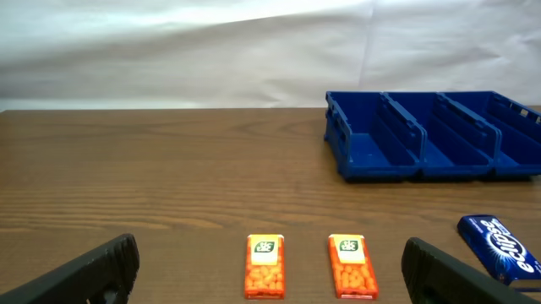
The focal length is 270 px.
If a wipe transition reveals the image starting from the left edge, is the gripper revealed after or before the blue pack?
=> before
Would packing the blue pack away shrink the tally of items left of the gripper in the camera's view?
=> no
